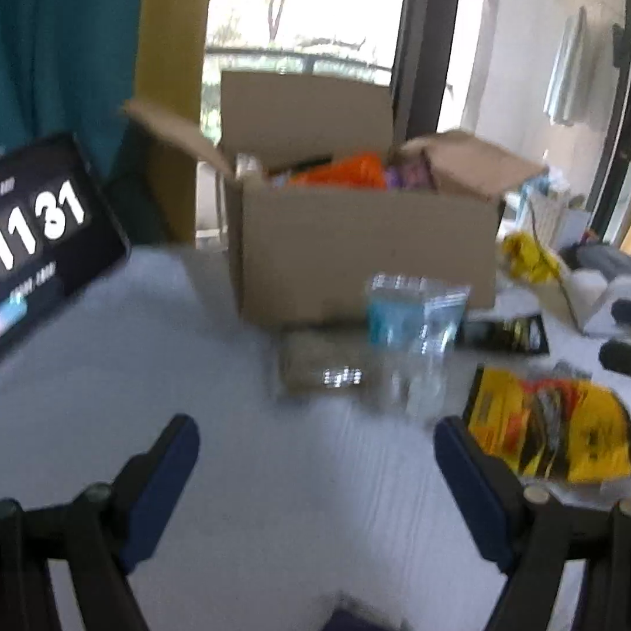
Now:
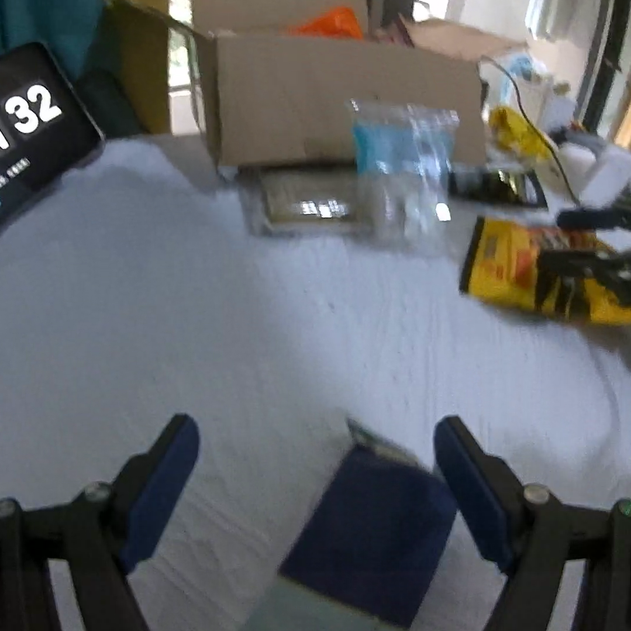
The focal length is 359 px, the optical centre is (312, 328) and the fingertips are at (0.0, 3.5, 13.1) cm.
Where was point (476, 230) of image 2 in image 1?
[475, 383]
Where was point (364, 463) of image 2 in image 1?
[345, 623]
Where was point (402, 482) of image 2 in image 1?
out of view
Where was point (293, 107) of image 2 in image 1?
[314, 268]
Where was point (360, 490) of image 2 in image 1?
out of view
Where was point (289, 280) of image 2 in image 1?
[298, 450]
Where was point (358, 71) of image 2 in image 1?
[379, 227]
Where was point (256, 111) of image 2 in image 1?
[278, 272]
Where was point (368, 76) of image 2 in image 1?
[387, 231]
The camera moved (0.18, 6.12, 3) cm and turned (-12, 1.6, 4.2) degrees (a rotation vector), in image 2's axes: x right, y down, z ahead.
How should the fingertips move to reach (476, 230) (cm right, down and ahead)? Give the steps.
In image 1: (475, 383)
Lens distortion: too large to triangulate
Estimated depth ≈ 26.4 cm
Right of the camera ≈ 13.4 cm
Down from the camera ≈ -8.0 cm
Offset = (right, down, depth) − fingertips = (13.4, -8.0, 26.4) − (0.0, 3.5, 13.1) = (13.4, -11.5, 13.3) cm
Between the fingers? no
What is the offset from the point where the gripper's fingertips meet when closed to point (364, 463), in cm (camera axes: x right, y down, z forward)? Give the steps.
In image 1: (345, 623)
Lens distortion: too large to triangulate
Estimated depth ≈ 12.7 cm
Right of the camera ≈ 1.9 cm
Down from the camera ≈ 5.1 cm
Offset = (right, down, depth) − fingertips = (1.9, 5.1, 12.7) − (0.0, 3.5, 13.1) = (1.9, 1.6, -0.4) cm
Between the fingers? maybe
